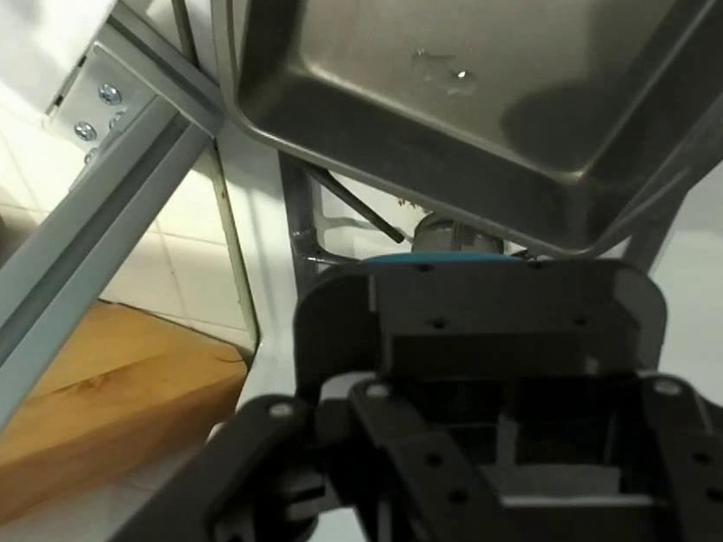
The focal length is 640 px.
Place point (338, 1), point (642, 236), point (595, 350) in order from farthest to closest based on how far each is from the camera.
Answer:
point (642, 236) → point (338, 1) → point (595, 350)

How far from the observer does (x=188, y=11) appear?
0.391 meters

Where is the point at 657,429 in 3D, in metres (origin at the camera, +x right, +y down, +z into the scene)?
(0.049, 0.026, 0.103)

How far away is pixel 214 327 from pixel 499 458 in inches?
19.88

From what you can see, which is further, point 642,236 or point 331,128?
point 642,236

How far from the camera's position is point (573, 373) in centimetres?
12.8

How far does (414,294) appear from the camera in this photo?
0.139 meters

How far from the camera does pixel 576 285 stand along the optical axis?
14.3 cm

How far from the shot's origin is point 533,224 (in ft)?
1.164

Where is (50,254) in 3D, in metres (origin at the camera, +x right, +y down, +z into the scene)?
(-0.143, -0.007, 0.296)

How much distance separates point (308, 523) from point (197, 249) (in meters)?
0.438

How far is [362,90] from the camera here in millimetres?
368

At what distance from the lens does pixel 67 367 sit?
0.549 metres

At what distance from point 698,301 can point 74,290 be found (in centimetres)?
40.9

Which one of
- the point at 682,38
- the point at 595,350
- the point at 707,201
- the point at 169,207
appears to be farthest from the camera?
the point at 169,207

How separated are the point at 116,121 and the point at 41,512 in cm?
39.2

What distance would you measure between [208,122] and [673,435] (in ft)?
1.143

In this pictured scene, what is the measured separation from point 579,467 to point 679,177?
8.50 inches

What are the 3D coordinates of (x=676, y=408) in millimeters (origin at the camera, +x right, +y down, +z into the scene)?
(57, 25, 115)

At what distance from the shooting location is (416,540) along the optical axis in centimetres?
8.6

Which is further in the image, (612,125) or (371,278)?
(612,125)

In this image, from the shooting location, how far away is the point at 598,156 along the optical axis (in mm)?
358

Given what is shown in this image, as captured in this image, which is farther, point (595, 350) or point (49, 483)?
point (49, 483)
